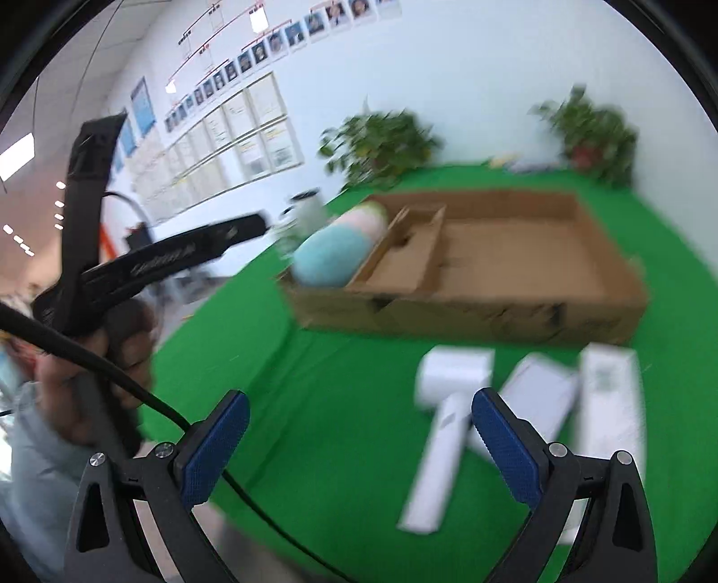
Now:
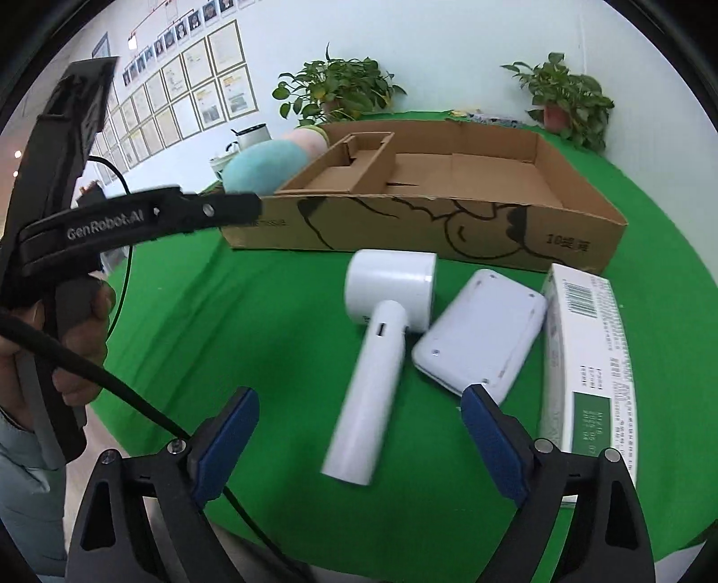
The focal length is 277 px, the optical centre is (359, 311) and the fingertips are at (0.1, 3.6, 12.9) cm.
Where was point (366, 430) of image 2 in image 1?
[434, 495]
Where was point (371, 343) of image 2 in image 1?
[440, 430]
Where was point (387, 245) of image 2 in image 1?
[447, 334]
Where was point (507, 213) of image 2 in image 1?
[545, 309]
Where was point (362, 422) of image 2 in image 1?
[432, 491]
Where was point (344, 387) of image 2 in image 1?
[415, 463]
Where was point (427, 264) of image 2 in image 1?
[484, 362]
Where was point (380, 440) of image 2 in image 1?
[445, 502]
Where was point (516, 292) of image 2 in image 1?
[553, 378]
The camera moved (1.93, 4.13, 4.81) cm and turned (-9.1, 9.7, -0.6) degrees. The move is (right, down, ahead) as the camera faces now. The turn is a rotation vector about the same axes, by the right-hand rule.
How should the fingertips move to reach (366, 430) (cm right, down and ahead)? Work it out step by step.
Match in image 1: (434, 495)
Lens distortion: too large to triangulate
Depth ≈ 13.1 cm
Right of the camera ≈ 0.4 cm
Down from the camera ≈ 6.0 cm
Offset = (right, down, depth) - fingertips = (0.4, 6.0, 13.1) - (0.1, 3.6, 12.9) = (0.3, 2.4, 0.2) cm
Would closing now pinch that exact spot? no
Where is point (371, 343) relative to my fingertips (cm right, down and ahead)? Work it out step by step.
Match in image 1: (440, 430)
Lens distortion: too large to triangulate
Depth ≈ 15.9 cm
Right of the camera = (x - centre x) · depth / focal length = (371 - 359) · 15.9 / 277 = 0.7 cm
Down from the camera = (y - centre y) · depth / focal length = (343 - 311) · 15.9 / 277 = 1.8 cm
Offset = (right, down, depth) - fingertips = (0.7, 1.8, 15.9) - (0.1, 3.6, 12.9) = (0.6, -1.8, 3.0) cm
Would closing now pinch that exact spot? no
